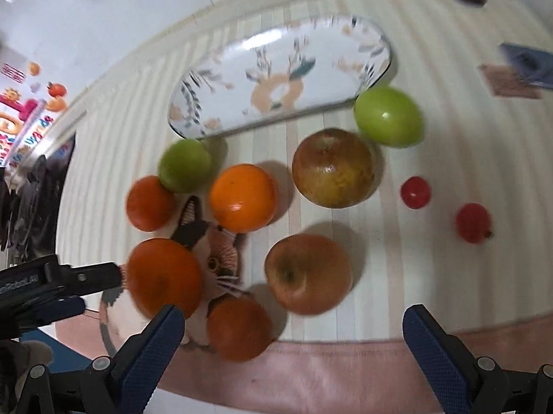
<question>Is the brownish apple at <307, 267> farther from the camera than the oval patterned plate, or is it the other way around?</question>
<answer>oval patterned plate</answer>
<question>Compared to 3cm, is the small orange at <243, 197> wider? (yes/no)</question>
<answer>yes</answer>
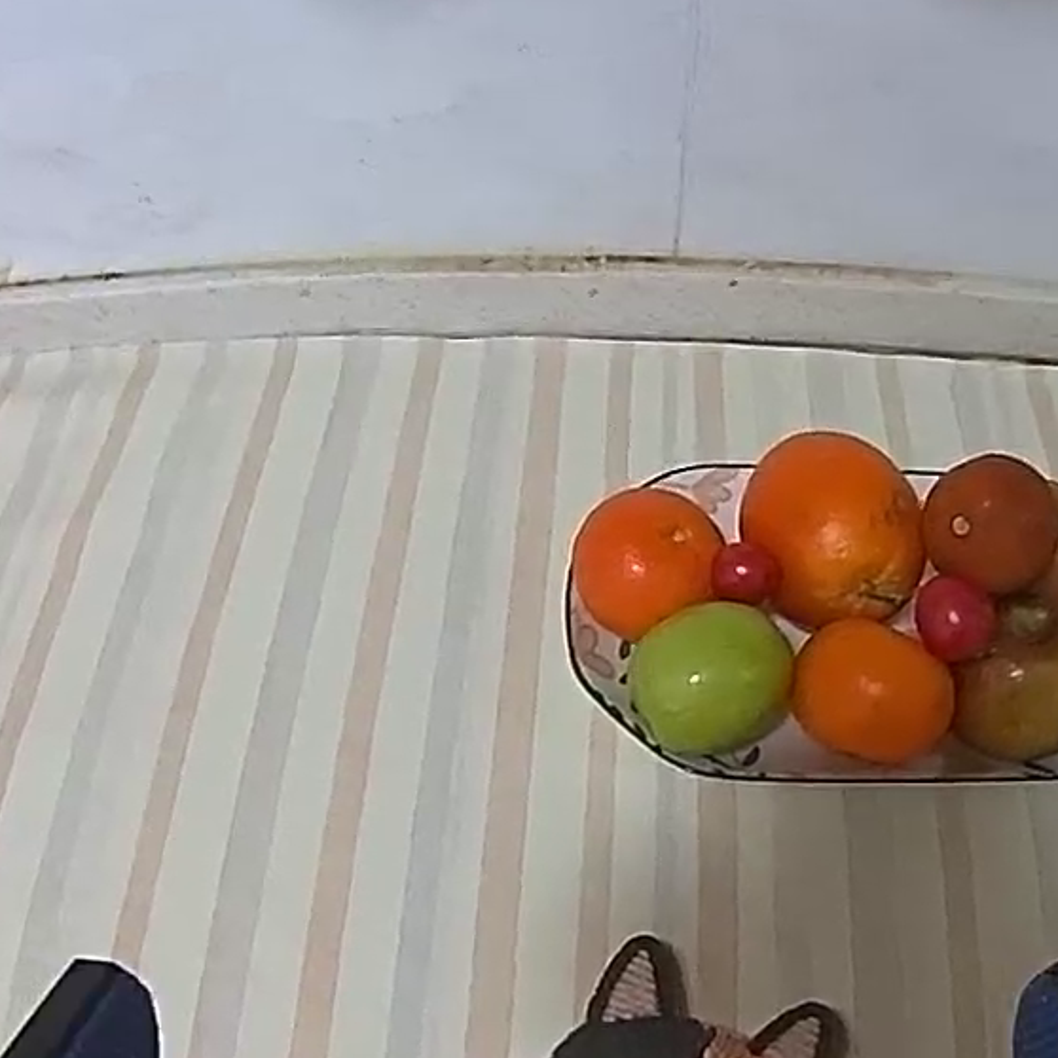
<question>Compared to 3.7cm, is the big orange at <829, 505> wider? (yes/no)</question>
<answer>yes</answer>
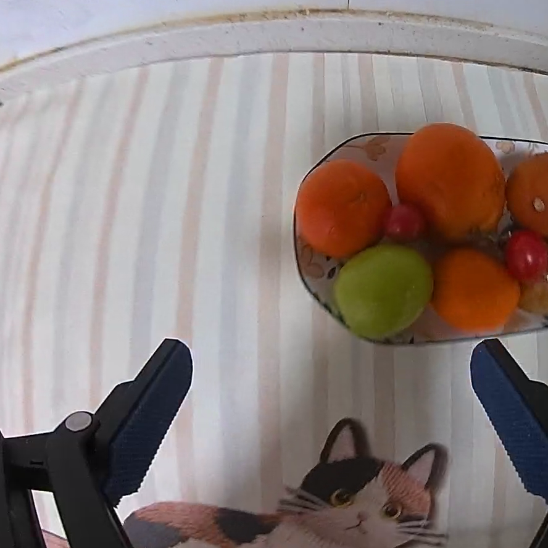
<question>Compared to 12cm, is the green tomato at <382, 288> wider? (yes/no)</question>
<answer>no</answer>
